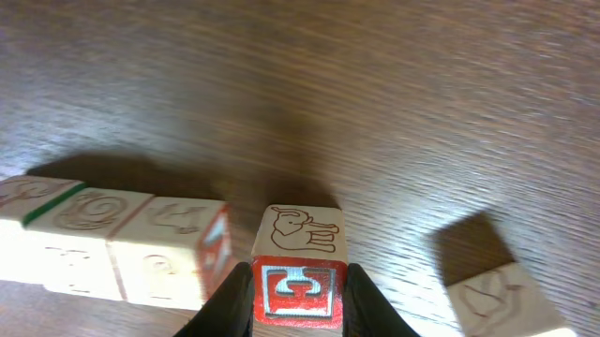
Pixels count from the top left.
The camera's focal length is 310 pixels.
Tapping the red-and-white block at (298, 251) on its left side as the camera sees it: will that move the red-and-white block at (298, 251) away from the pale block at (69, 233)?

yes

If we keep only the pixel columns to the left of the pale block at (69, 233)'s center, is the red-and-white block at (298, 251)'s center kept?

no

